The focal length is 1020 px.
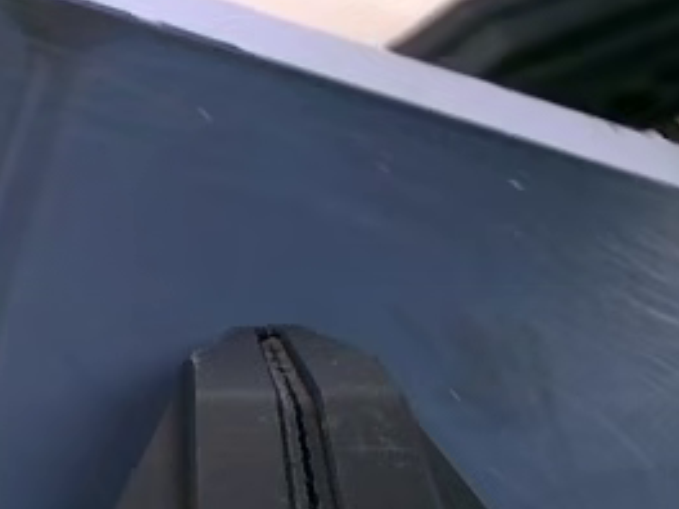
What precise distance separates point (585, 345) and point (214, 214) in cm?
4.8

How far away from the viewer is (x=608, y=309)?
134 millimetres

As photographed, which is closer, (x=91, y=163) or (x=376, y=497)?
(x=376, y=497)

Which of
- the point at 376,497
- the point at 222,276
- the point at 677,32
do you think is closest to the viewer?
the point at 376,497

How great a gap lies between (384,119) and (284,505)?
81 millimetres

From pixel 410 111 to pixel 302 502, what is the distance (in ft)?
0.28

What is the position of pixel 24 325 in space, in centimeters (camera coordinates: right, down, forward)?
(-3.2, 0.7, 10.0)

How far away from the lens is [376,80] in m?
0.14

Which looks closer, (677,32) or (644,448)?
(644,448)

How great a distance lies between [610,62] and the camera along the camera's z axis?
17.3cm

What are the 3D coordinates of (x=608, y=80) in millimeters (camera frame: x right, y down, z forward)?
(43, -28, 174)

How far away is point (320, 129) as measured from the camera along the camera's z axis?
5.26 inches

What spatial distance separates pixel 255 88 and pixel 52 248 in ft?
0.13

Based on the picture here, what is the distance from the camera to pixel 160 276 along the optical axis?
0.11 metres

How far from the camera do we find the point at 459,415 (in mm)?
115

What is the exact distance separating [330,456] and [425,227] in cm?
6.3

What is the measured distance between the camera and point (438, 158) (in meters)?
0.14

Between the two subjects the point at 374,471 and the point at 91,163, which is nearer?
the point at 374,471

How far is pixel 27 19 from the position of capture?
0.13m

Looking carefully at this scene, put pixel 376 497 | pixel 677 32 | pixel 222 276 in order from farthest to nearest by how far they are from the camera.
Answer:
1. pixel 677 32
2. pixel 222 276
3. pixel 376 497

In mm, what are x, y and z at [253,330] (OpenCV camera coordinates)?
(-8, 7, 93)

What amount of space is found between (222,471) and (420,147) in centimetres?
7.9

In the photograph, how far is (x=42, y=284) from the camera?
104 mm
